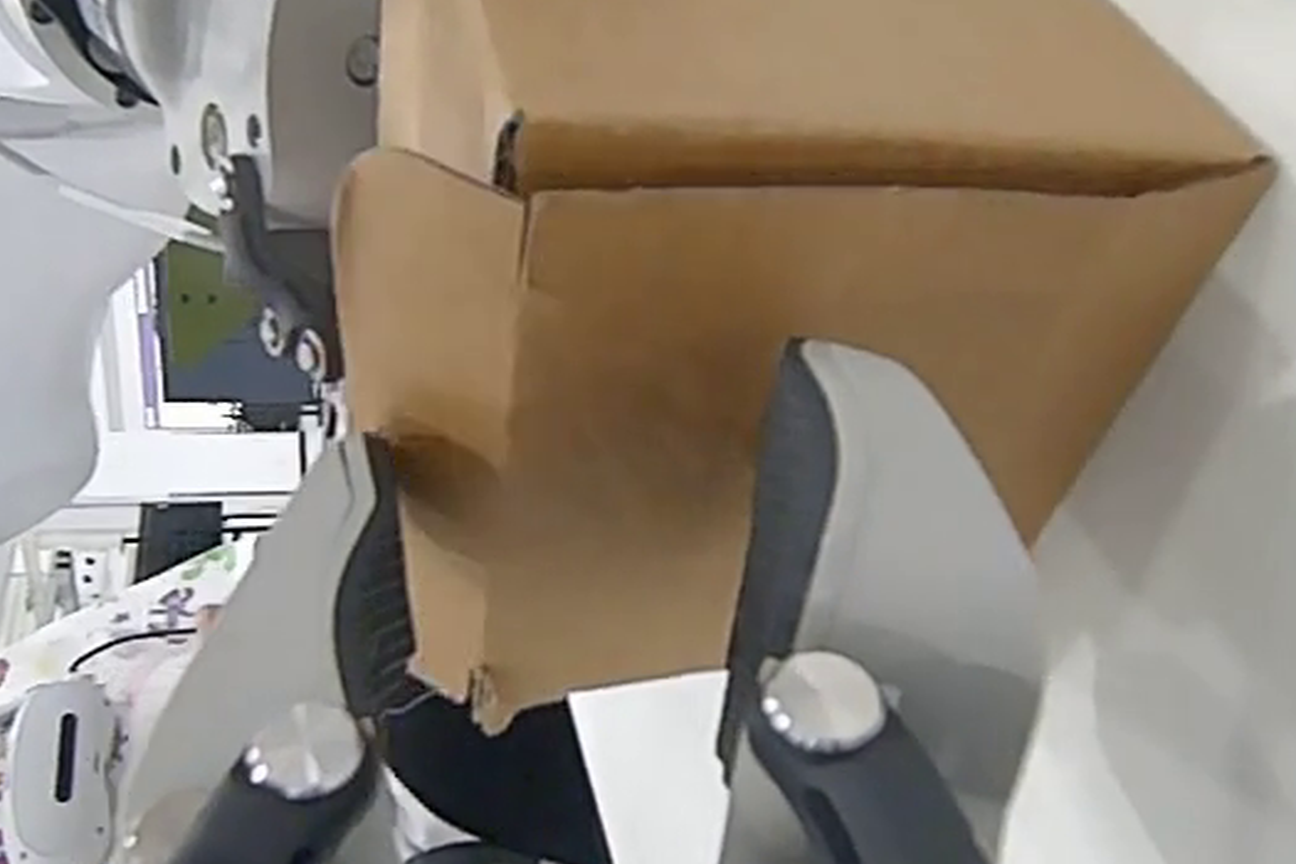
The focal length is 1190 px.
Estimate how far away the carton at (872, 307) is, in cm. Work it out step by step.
Real size: about 9.5 cm
Edge pixels: (334, 241), (1162, 343)
Apparent size = sqrt((1162 - 334)^2 + (343 - 241)^2) = 834 px
Distance = focal length * real size / apparent size = 1190 * 9.5 / 834 = 13.6 cm
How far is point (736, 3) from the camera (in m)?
0.125
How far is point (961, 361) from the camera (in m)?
0.131
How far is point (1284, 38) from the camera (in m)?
0.119
